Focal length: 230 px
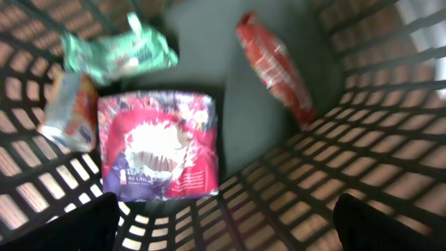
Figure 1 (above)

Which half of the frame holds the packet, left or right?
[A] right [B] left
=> [B]
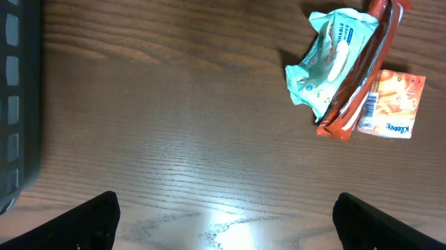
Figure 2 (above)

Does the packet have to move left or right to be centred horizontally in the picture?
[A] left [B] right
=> [A]
